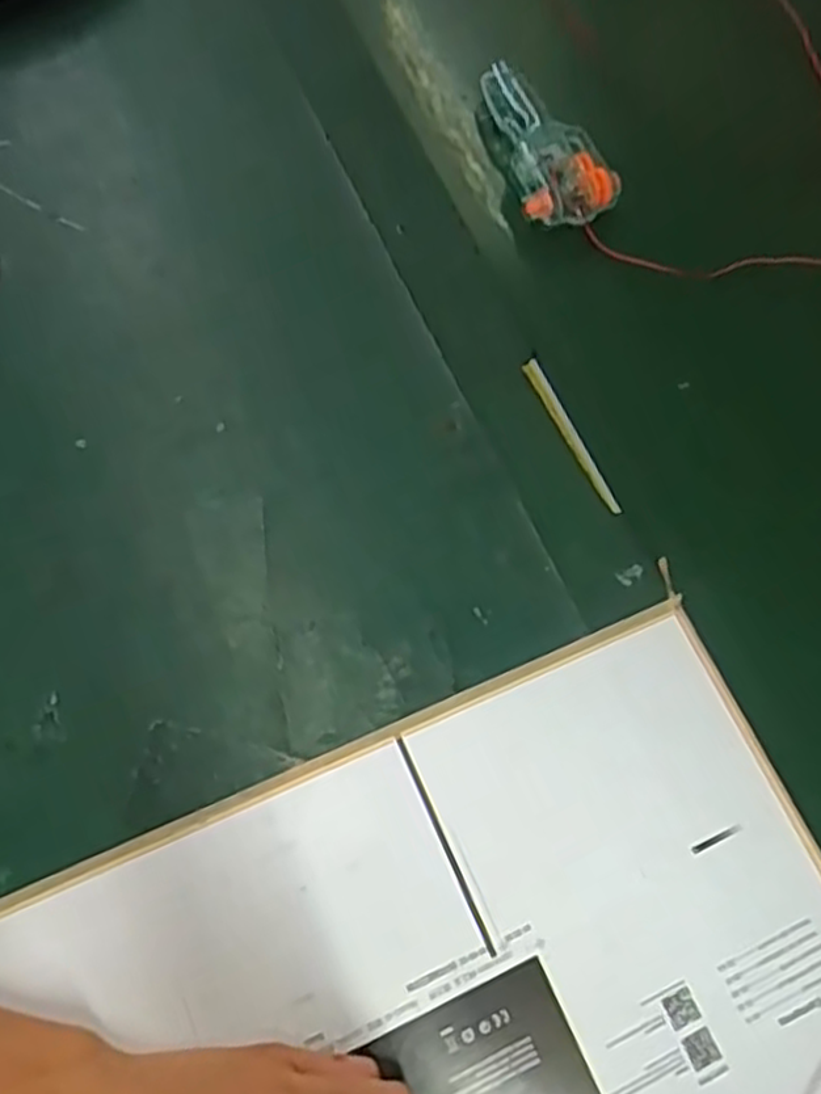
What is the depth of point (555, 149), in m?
0.549
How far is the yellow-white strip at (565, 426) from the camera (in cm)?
48.7
